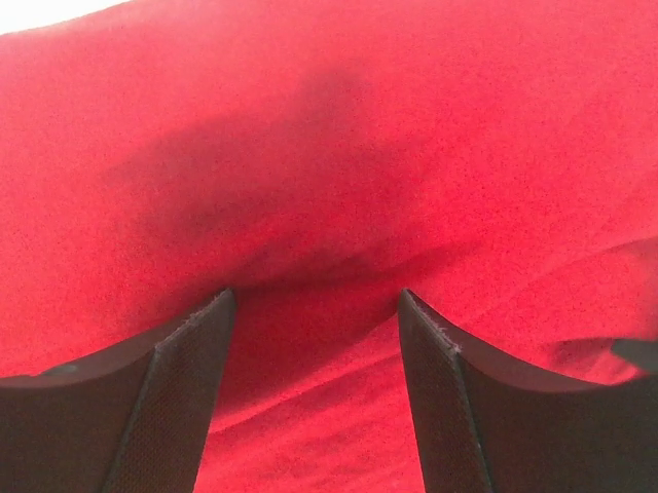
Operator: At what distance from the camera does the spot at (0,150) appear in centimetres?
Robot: 11.5 cm
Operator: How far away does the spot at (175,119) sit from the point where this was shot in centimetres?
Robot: 12.4 cm
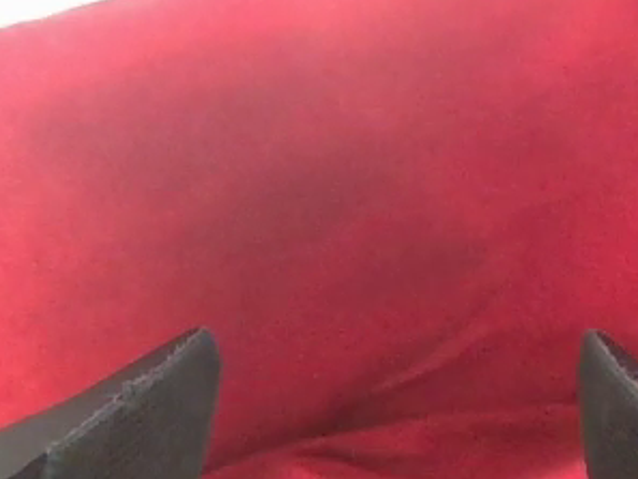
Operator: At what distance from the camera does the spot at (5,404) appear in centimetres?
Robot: 15.8 cm
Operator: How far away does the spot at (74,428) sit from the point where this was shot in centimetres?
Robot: 10.2 cm
